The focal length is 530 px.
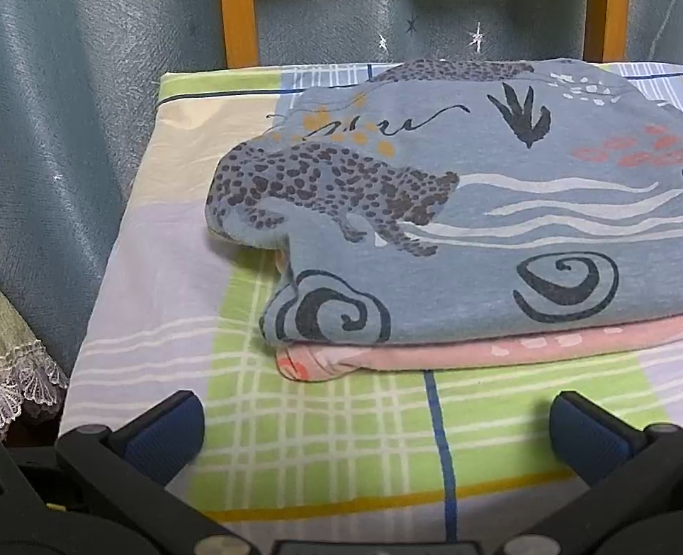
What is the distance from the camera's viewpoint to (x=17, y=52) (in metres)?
0.408

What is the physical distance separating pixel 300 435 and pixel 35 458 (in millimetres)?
77

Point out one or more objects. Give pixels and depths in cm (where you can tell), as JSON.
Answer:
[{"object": "folded pink garment", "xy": [531, 347], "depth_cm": 15.7}, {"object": "plaid cloth", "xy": [318, 443], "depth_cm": 14.3}, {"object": "folded blue-grey garment", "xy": [502, 216], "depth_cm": 18.7}, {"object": "lace hem", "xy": [10, 385]}]

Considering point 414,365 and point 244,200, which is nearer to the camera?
point 414,365

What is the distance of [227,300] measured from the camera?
19.3 centimetres

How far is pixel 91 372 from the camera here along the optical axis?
0.173 metres

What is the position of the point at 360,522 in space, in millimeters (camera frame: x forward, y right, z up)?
(125, 4, -62)

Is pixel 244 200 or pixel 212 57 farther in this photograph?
pixel 212 57

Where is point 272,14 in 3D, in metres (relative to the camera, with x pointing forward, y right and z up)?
(0.450, -0.068, 0.246)

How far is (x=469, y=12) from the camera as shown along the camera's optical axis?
19.06 inches

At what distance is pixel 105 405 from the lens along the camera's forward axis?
6.35 inches

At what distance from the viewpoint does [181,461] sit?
0.410 ft

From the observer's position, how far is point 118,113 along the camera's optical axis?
0.456 meters

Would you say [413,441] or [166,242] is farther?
[166,242]

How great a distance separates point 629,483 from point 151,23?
0.484 meters

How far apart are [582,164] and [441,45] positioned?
0.343 meters

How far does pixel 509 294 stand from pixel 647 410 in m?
0.061

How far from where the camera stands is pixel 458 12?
0.483 meters
